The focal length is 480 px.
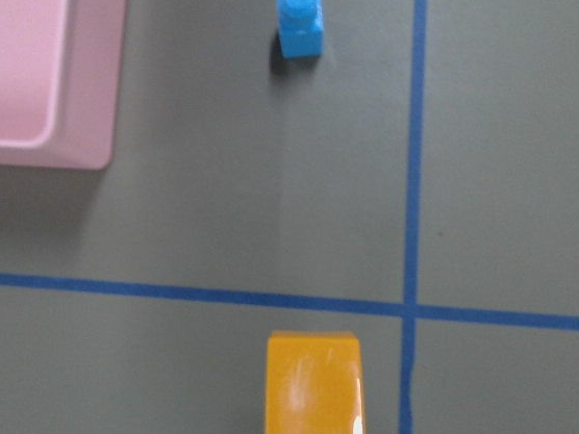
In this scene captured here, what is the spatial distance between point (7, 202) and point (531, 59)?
429 millimetres

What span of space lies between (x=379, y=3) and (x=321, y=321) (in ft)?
0.84

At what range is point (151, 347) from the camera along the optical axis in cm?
36.6

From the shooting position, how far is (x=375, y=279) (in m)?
0.36

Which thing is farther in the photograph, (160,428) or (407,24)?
(407,24)

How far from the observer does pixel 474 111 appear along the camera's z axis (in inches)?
14.72

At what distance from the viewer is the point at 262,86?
38.4 cm

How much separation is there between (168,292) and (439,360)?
0.687 feet

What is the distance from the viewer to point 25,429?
364mm

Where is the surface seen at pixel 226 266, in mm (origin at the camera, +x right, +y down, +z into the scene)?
(-49, 39, 370)

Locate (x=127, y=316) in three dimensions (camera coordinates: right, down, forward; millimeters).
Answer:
(-126, 78, 370)

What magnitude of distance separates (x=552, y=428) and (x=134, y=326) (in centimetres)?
31.5

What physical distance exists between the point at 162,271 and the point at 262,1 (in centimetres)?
23.2

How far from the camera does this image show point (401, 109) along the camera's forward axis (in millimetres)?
377

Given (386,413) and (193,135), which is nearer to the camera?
(386,413)

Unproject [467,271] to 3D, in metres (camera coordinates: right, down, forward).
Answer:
(0.132, 0.040, 0.361)

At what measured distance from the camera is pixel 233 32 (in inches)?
15.37

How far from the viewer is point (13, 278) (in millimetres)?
377

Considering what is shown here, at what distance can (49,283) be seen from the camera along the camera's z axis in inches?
14.75

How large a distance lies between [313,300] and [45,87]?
27.9 centimetres
